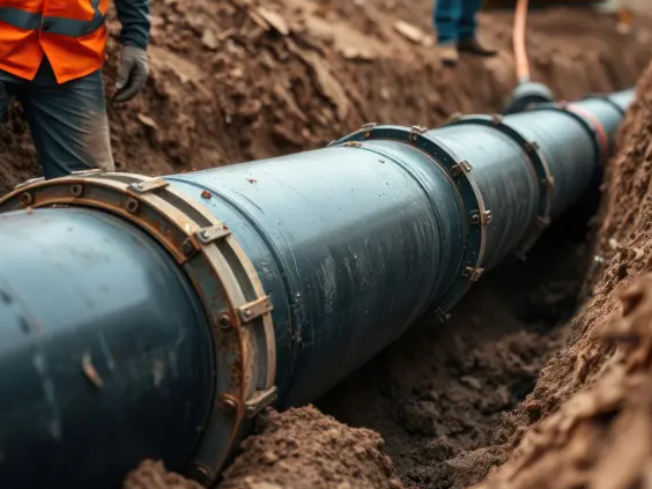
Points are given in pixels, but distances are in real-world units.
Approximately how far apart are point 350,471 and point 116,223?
32.6 inches

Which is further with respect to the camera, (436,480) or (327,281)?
(436,480)

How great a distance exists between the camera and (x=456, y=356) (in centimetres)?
371

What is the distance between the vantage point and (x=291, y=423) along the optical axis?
1892 millimetres

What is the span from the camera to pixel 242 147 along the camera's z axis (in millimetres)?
4717

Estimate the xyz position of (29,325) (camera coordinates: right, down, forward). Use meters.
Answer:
(-0.54, 0.15, 1.39)

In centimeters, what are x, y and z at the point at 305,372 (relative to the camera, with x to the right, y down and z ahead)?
(-6, 35, 209)

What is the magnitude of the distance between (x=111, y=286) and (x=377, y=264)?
0.95 metres

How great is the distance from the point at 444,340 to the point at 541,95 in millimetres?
3419

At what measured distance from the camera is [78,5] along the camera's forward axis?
9.88 feet

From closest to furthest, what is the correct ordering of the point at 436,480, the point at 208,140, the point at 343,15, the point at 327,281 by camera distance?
1. the point at 327,281
2. the point at 436,480
3. the point at 208,140
4. the point at 343,15

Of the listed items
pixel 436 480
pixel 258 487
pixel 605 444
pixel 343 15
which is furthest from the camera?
pixel 343 15

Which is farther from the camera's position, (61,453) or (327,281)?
(327,281)

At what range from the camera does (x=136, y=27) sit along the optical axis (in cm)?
353

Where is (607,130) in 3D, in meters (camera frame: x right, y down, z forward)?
(2.23, -0.91, 5.89)

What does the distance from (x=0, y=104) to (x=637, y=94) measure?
4.65 m

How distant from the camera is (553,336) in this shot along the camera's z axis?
4144 mm

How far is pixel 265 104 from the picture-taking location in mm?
4912

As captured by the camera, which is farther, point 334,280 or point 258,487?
point 334,280

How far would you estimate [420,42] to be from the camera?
26.8ft

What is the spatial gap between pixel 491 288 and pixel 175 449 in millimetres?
3310

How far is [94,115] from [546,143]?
8.61ft

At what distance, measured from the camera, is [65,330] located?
1.44m
